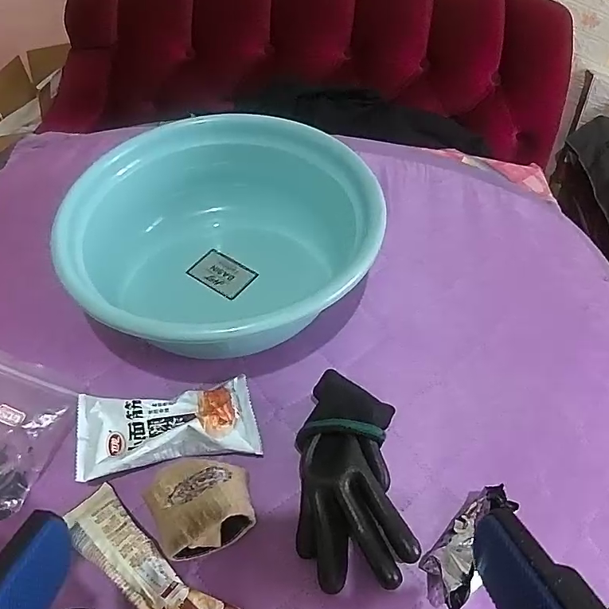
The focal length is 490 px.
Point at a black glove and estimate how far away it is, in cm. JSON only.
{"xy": [345, 475], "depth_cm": 31.2}
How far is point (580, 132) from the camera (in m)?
1.050
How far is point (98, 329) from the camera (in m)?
0.421
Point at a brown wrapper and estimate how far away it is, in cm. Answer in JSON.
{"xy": [110, 540], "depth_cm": 30.6}
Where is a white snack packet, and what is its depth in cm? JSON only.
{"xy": [119, 432], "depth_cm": 34.8}
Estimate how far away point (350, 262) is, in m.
0.342
